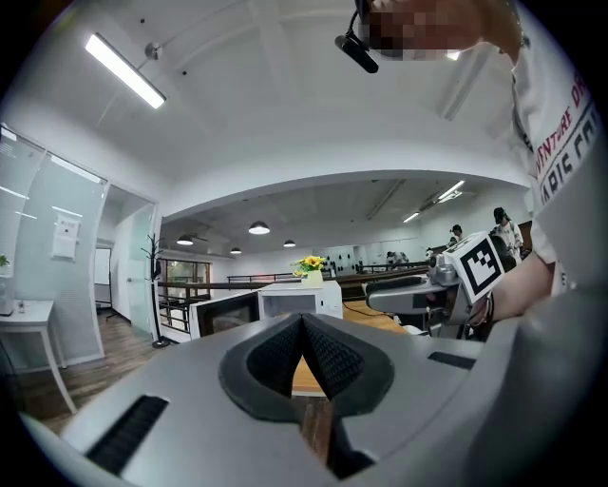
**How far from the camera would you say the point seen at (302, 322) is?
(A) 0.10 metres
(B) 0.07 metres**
(A)

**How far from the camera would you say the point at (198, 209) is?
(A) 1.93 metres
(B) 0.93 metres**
(A)

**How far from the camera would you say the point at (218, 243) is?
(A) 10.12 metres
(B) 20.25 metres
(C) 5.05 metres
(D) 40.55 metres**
(C)

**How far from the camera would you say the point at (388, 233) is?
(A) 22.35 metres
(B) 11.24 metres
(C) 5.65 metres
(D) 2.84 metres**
(C)

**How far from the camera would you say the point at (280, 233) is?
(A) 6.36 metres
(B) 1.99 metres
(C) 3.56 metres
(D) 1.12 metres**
(A)

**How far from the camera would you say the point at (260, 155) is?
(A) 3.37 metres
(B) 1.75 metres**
(B)

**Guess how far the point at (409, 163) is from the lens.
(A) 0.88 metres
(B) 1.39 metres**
(B)

